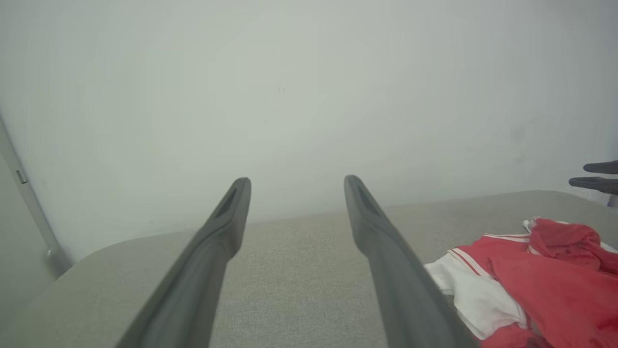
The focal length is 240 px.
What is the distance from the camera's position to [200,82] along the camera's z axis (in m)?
0.539

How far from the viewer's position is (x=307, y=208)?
67.3cm

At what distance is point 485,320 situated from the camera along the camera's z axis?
8.68 inches

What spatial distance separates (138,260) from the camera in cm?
38.5

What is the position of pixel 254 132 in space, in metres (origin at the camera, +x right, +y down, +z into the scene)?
(-0.135, -0.086, 0.591)

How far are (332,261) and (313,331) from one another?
111 millimetres

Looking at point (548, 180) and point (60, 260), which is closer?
point (60, 260)

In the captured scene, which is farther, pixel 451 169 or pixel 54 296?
pixel 451 169

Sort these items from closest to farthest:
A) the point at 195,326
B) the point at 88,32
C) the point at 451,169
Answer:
the point at 195,326 → the point at 88,32 → the point at 451,169

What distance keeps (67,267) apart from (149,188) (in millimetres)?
359

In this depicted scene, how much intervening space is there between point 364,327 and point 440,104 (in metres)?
0.595

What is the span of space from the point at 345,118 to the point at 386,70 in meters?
0.153

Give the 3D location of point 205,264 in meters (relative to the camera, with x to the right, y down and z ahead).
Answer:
(-0.029, 0.028, 0.067)

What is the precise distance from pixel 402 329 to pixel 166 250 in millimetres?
458

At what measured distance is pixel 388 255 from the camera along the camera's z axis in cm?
6.7

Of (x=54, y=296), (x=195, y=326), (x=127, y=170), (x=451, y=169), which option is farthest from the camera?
(x=451, y=169)

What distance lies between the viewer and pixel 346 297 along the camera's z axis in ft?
0.944

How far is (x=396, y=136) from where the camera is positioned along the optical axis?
645 mm

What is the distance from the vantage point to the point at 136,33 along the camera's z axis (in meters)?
0.491

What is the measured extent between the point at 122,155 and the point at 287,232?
1.509ft

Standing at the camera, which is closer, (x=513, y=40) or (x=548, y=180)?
(x=513, y=40)

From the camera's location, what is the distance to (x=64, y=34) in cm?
47.0

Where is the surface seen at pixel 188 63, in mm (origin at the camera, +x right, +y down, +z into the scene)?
(-268, -233, 524)
